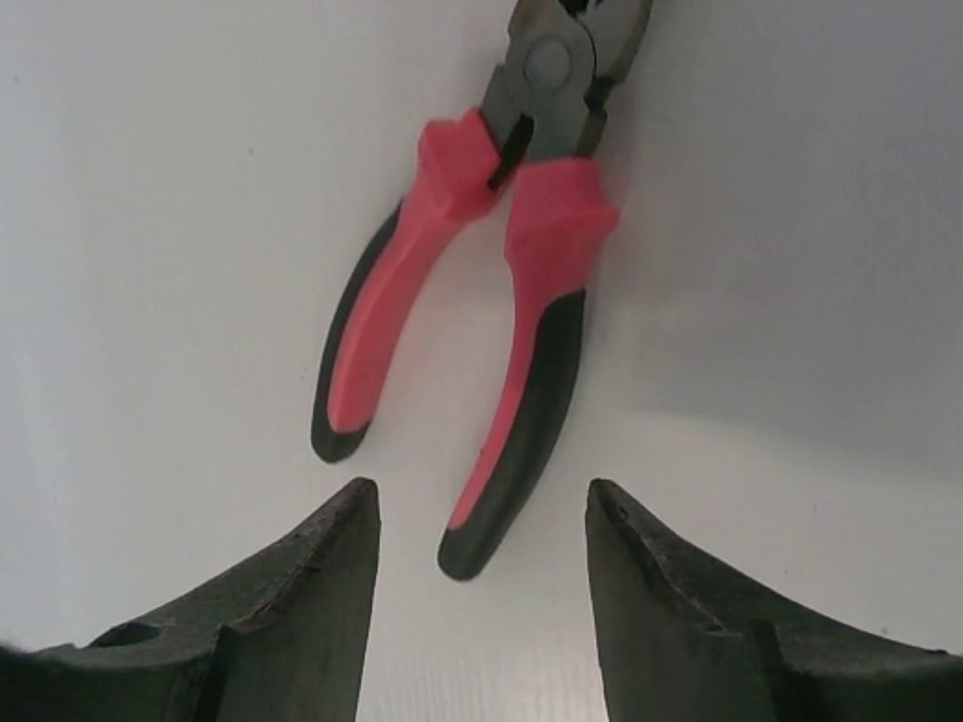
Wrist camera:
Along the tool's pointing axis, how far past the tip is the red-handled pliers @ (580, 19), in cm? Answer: Close to 6.5 centimetres.
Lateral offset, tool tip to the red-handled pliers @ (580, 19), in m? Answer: My estimate is 0.020 metres to the right.
